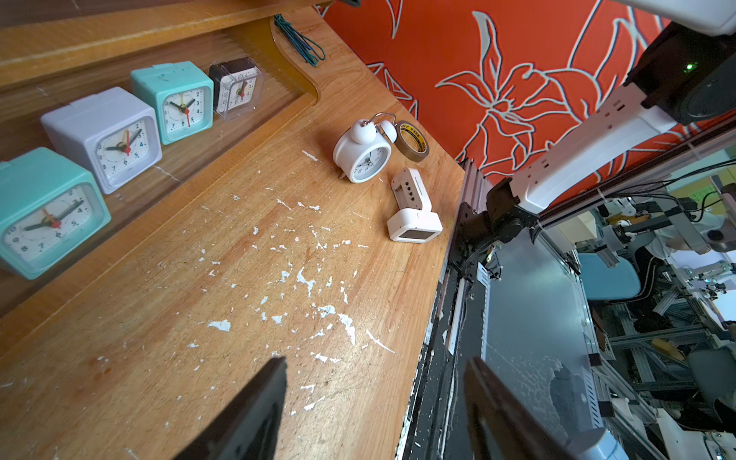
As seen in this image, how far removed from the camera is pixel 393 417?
300 mm

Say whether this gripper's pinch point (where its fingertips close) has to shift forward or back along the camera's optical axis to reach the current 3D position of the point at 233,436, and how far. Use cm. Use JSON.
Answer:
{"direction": "back", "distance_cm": 3.5}

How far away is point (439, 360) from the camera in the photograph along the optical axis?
0.378 metres

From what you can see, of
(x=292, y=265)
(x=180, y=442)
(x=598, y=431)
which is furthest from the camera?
(x=598, y=431)

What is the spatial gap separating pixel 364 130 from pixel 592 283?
1661 millimetres

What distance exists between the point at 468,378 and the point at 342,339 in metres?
0.236

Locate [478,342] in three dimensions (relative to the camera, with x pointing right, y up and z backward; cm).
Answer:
(18.5, -19.3, -44.5)

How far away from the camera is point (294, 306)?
0.292 m

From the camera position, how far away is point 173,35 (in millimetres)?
167

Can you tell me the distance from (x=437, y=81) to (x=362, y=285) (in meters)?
0.595

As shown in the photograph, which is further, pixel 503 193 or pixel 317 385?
pixel 503 193

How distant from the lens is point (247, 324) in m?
0.257

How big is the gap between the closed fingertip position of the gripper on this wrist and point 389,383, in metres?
0.260

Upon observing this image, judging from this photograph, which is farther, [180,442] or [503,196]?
[503,196]

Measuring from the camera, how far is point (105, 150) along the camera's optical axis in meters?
0.198

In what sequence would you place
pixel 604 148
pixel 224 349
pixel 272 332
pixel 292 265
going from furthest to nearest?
pixel 604 148 → pixel 292 265 → pixel 272 332 → pixel 224 349

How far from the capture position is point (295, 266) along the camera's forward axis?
313 millimetres

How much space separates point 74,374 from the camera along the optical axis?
0.183 m

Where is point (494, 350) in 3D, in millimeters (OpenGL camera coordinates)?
(217, -213, -457)

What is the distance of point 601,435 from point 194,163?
655 mm

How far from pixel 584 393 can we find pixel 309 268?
66.2 centimetres

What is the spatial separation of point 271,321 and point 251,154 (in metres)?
0.190

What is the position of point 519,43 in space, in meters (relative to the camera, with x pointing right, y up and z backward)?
(0.346, 0.393, -0.603)

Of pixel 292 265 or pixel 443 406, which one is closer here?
pixel 292 265

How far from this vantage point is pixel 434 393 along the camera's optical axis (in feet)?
1.139

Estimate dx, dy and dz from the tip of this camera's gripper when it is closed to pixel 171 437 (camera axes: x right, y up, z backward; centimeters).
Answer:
(-15.3, -10.3, -10.1)

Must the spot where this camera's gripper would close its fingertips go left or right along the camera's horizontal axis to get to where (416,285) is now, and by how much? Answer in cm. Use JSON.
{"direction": "right", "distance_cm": 7.3}
